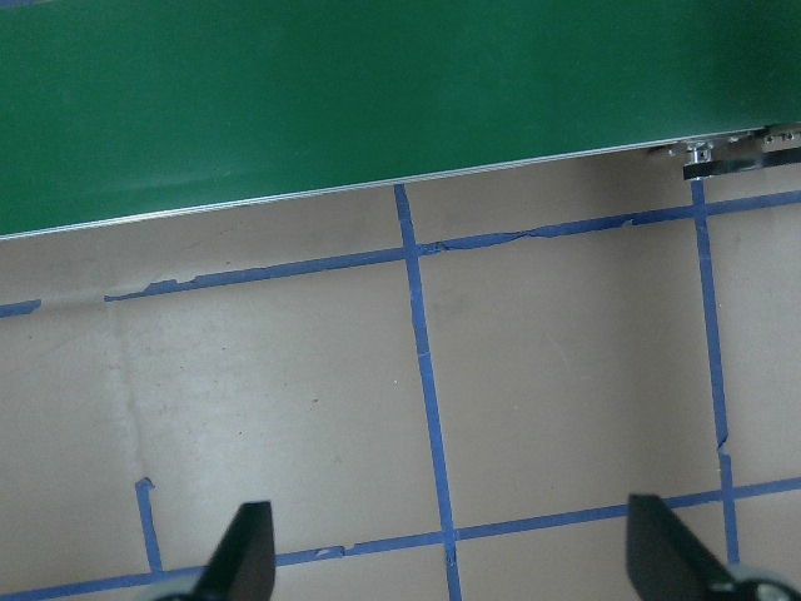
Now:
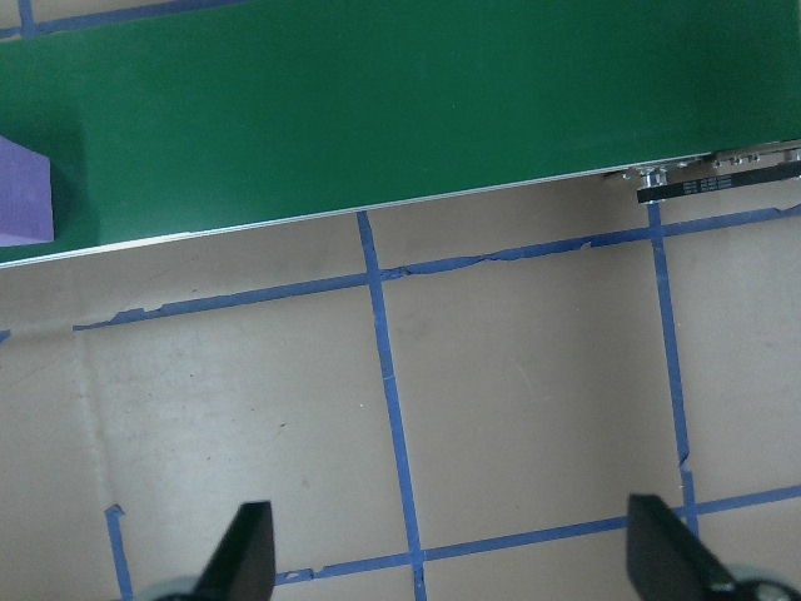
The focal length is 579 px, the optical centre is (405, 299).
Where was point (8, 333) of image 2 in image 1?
[38, 303]
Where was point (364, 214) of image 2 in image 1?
[402, 187]
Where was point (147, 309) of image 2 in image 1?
[179, 281]
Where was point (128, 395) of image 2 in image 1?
[159, 367]
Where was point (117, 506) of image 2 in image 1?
[147, 479]
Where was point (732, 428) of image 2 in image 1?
[772, 412]
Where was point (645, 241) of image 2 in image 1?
[688, 219]
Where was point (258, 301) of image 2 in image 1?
[292, 274]
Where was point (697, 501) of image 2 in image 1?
[735, 485]
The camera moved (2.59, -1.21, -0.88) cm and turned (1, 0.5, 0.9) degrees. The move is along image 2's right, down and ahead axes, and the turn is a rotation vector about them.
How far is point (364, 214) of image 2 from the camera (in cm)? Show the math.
Same point in image 1: (402, 187)
Lens distortion: small
Corrected for the turn = (402, 187) rotated by (-1, -0.5, -0.9) degrees = (395, 198)
Parallax in x = 395 - 364 = 31 px
Pixels from centre = 395 - 405 = -10 px
Depth = (focal length · move right - pixels from centre · move ahead) / parallax = (579 · 2.59 - (-10) · (-0.88)) / 31 = (1499.61 - 8.8) / 31 = 1490.81 / 31 = 48.1 cm
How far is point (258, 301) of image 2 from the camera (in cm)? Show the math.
Same point in image 1: (292, 274)
Lens distortion: small
Corrected for the turn = (292, 274) rotated by (-1, -0.5, -0.9) degrees = (287, 286)
Parallax in x = 287 - 258 = 29 px
Pixels from centre = 287 - 405 = -118 px
Depth = (focal length · move right - pixels from centre · move ahead) / parallax = (579 · 2.59 - (-118) · (-0.88)) / 29 = (1499.61 - 103.84) / 29 = 1395.77 / 29 = 48.1 cm
